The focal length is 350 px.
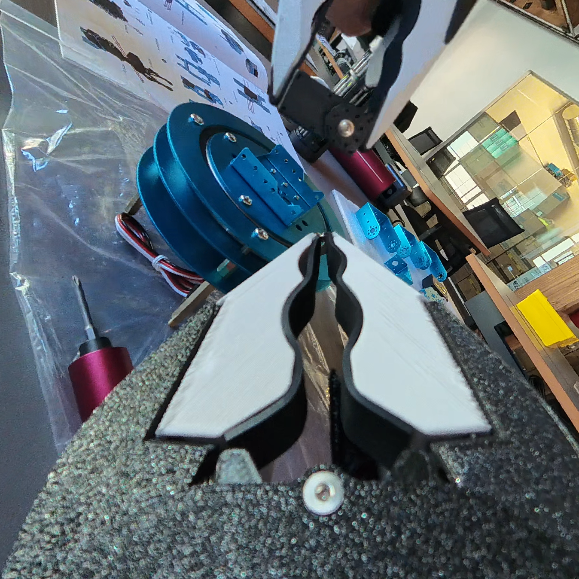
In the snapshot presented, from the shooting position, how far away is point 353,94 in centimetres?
44.4

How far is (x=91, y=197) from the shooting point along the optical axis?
202 millimetres

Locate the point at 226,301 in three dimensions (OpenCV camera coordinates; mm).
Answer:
(-16, 3, 98)

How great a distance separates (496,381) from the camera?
0.228 ft

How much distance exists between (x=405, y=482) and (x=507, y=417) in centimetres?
2.5

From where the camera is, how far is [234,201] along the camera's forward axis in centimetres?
15.5

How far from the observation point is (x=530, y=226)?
3.86m

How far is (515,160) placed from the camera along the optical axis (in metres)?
4.25

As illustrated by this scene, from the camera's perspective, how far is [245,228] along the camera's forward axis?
15.0 centimetres

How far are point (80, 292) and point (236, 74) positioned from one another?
1.473 feet

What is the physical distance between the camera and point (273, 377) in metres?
0.08

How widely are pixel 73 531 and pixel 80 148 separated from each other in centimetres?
21.9

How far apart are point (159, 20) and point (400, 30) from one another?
37.3 centimetres

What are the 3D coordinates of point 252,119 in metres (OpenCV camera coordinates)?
(-0.045, -0.222, 0.444)

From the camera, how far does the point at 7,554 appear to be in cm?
11.2

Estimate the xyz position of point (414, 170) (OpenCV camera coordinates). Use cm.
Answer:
(63.2, -59.7, 162.9)
